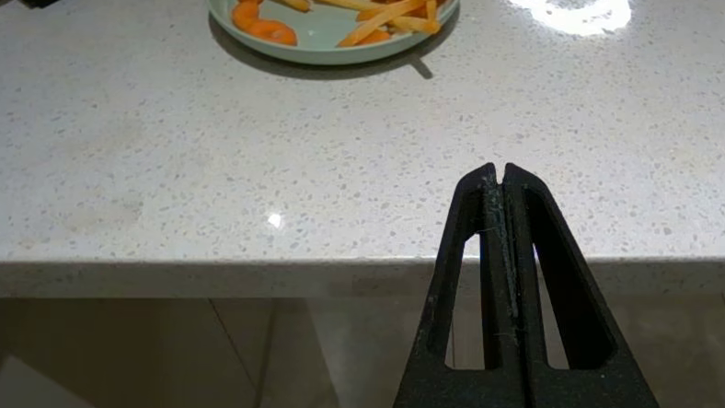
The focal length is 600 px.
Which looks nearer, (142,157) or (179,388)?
(142,157)

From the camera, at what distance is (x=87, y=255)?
34.3 centimetres

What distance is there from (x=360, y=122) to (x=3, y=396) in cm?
31.7

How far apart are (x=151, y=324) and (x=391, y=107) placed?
0.413 m

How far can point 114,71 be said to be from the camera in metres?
0.449

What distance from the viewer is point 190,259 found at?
0.336 metres

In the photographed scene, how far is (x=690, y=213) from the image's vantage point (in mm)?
331

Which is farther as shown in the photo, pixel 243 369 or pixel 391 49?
pixel 243 369

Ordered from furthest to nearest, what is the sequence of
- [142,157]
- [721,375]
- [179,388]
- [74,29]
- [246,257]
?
[721,375] > [179,388] > [74,29] > [142,157] > [246,257]

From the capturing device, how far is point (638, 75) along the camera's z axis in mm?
417

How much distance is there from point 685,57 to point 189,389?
26.46 inches

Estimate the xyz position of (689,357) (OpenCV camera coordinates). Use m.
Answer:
(0.673, 0.318, 1.150)

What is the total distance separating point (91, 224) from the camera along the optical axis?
1.169 ft

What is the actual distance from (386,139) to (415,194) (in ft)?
0.169

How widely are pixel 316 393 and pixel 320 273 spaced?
91.3 cm

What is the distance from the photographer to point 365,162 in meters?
0.375

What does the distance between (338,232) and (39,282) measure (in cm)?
16.6

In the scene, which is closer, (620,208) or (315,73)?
(620,208)

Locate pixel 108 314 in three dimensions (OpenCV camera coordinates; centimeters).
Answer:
(-23.0, 10.2, 58.6)

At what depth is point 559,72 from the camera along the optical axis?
16.74 inches

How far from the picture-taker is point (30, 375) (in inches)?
19.05

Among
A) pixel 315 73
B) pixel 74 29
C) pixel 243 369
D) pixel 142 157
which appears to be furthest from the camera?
pixel 243 369

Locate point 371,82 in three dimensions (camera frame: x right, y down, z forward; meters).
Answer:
(0.007, -0.085, 0.426)
